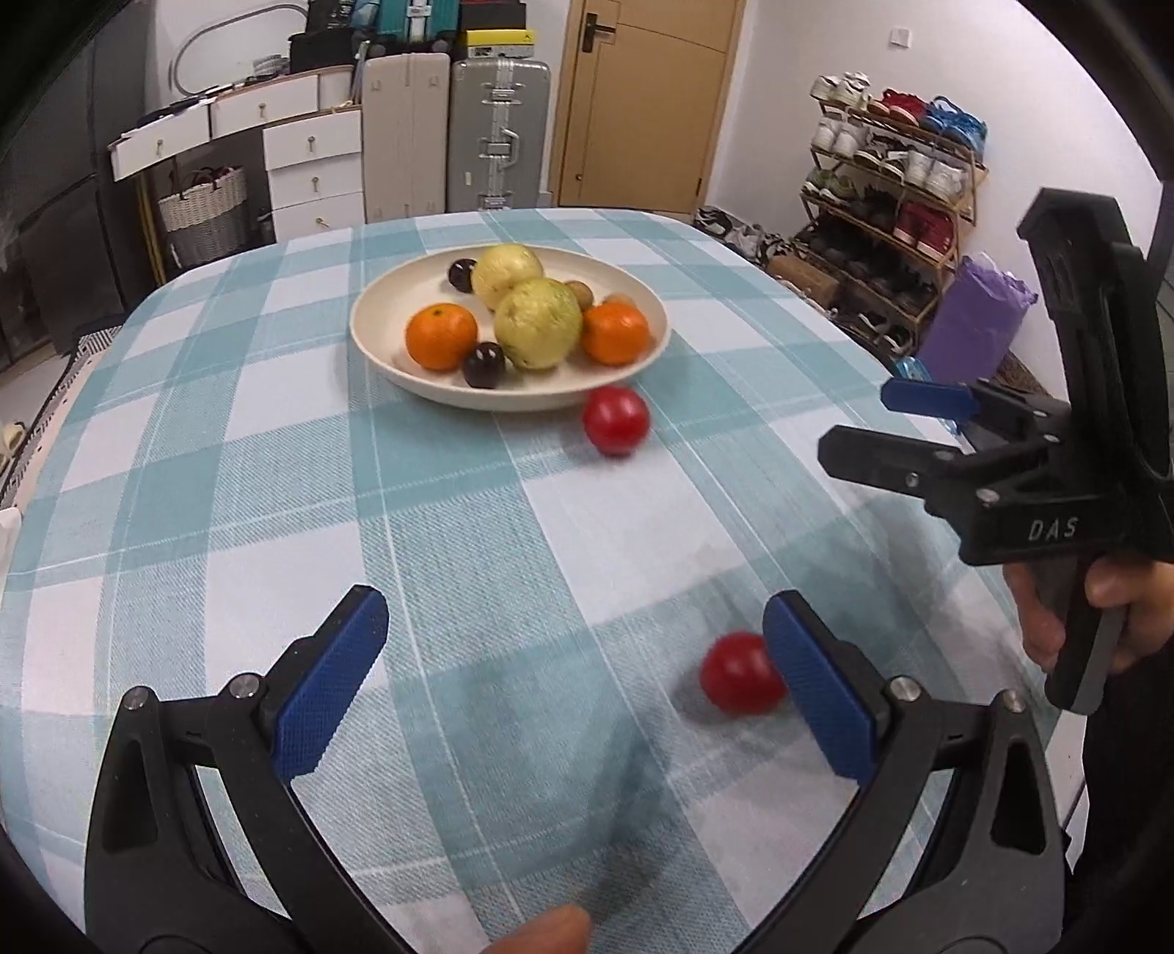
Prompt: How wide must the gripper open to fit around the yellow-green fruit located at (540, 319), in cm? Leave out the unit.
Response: 5.7

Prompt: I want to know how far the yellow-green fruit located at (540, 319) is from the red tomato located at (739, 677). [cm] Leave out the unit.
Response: 21.4

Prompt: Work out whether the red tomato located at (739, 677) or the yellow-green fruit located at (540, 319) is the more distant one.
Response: yellow-green fruit

